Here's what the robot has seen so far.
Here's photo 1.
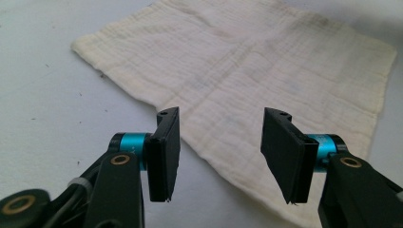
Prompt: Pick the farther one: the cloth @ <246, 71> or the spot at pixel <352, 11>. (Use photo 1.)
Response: spot at pixel <352, 11>

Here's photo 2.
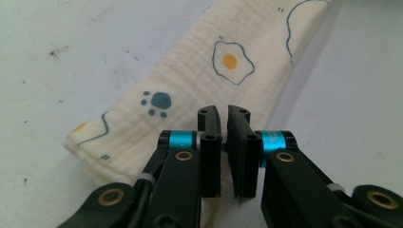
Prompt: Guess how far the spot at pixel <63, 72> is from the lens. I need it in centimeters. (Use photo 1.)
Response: 19.9

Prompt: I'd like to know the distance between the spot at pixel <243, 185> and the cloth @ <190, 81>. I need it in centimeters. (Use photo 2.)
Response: 5.9

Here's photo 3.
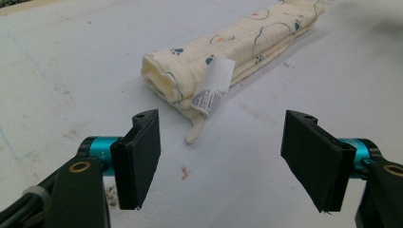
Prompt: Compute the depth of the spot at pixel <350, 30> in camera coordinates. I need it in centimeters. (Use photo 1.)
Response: 29.8

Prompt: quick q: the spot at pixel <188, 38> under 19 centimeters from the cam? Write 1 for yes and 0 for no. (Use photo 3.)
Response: 0

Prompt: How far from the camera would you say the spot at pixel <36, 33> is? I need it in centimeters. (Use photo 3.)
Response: 27.9

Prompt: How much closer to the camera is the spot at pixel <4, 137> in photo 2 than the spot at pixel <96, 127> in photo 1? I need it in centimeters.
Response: 4.8

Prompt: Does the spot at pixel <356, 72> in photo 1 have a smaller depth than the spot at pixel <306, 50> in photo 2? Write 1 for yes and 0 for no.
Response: 0

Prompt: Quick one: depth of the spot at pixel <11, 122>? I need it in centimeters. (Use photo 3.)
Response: 18.9

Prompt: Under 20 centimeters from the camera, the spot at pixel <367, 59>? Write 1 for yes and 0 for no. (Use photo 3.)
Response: 0

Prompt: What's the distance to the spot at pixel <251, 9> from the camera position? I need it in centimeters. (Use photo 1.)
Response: 31.1

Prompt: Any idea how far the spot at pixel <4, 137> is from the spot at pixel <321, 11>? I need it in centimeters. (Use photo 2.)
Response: 24.0

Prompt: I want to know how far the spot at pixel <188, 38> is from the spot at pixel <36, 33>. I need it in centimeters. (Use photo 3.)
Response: 20.7

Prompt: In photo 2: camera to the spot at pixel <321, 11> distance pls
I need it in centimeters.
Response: 17.0

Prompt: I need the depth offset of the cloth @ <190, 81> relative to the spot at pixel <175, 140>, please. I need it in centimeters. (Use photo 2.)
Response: 3.0

